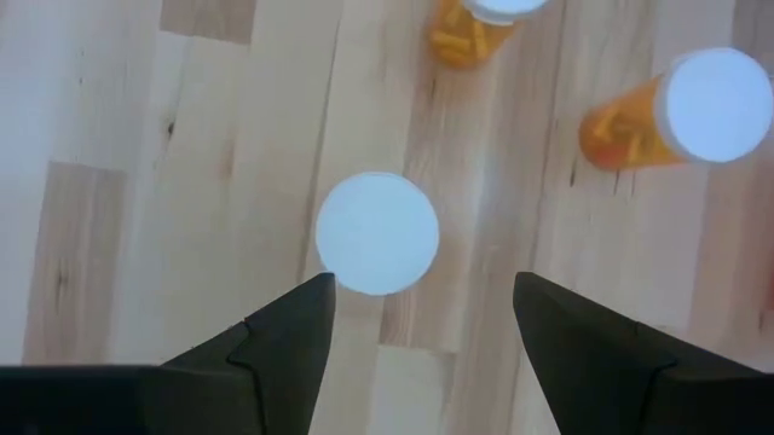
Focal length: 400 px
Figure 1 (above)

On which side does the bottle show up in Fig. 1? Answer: Right
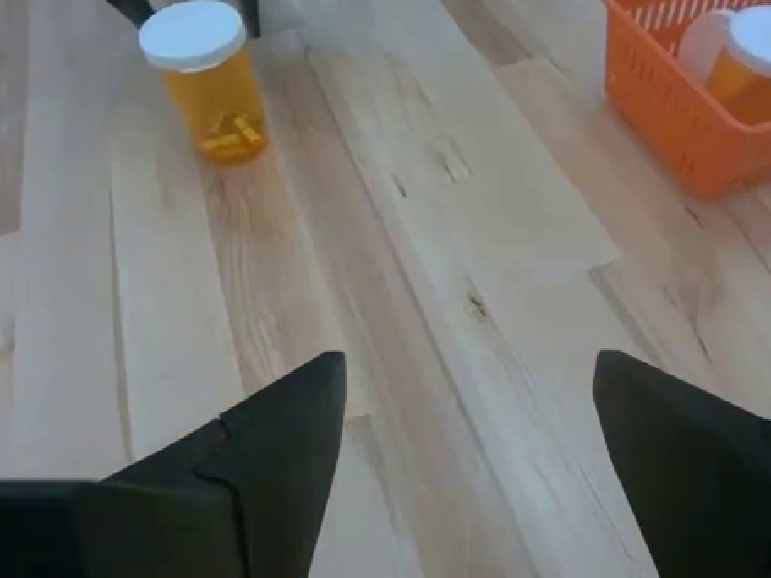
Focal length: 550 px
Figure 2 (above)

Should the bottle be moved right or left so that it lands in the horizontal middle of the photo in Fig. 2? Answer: Right
